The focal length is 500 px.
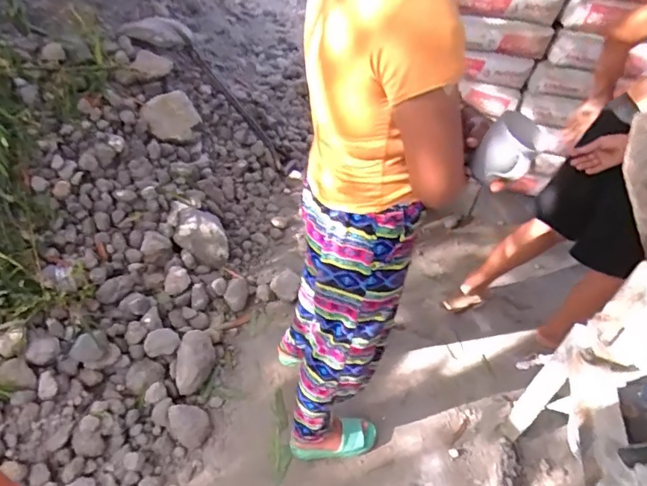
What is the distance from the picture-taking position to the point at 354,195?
0.845 m

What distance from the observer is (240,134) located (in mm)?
2355

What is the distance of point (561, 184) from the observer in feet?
5.028

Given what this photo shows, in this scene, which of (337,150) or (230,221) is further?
(230,221)

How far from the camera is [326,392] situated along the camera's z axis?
1.186 metres

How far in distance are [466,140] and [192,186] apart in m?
1.483

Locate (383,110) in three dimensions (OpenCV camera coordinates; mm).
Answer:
(81, -180, 701)

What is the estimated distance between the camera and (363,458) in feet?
4.780

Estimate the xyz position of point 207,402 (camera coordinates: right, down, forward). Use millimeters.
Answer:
(-356, 489, 1520)

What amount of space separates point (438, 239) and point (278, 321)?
2.693 ft

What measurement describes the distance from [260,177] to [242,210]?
207 millimetres

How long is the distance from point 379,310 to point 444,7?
59.2 centimetres

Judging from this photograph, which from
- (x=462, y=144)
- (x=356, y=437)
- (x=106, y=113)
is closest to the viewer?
(x=462, y=144)

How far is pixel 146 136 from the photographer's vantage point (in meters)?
2.018

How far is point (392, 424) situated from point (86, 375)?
0.929 meters

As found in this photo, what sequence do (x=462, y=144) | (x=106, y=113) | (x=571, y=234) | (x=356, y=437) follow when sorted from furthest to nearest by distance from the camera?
(x=106, y=113) → (x=571, y=234) → (x=356, y=437) → (x=462, y=144)

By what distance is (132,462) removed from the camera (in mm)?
1341

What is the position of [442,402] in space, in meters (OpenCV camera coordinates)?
(0.383, 0.515, 1.633)

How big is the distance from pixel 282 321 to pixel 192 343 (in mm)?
356

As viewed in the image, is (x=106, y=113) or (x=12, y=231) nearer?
(x=12, y=231)

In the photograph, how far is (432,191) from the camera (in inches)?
32.41

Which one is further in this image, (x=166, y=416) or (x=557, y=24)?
(x=557, y=24)

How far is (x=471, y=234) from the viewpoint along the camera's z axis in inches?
90.38
